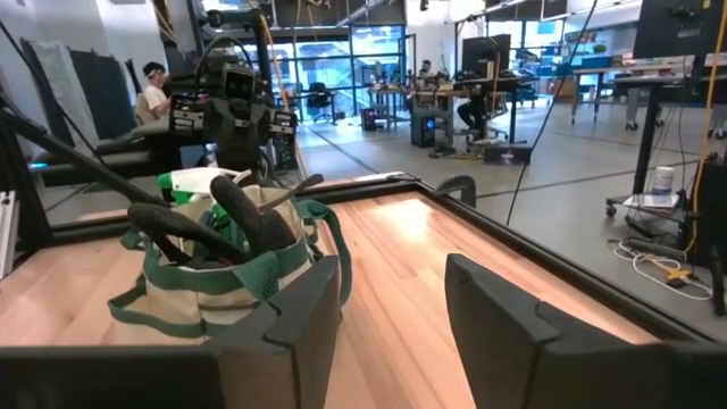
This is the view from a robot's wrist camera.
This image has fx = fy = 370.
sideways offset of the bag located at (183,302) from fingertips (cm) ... left 12
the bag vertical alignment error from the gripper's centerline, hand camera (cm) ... down 8
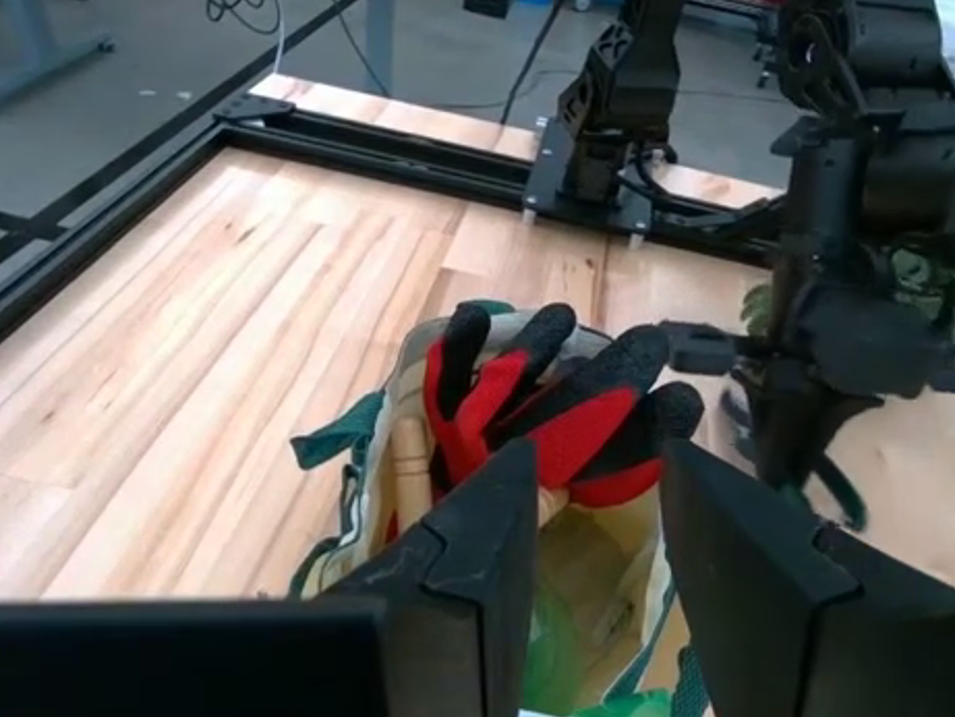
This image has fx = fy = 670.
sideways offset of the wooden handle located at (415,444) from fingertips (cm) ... left 6
